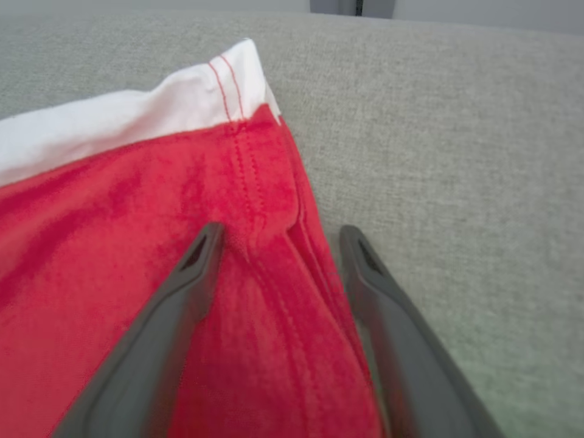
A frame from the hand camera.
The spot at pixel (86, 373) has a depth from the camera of 82 millimeters.
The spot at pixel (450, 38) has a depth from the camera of 132 millimeters.
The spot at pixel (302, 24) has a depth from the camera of 143 millimeters.
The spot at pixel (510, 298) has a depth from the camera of 84 millimeters.
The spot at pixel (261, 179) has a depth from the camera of 102 millimeters.
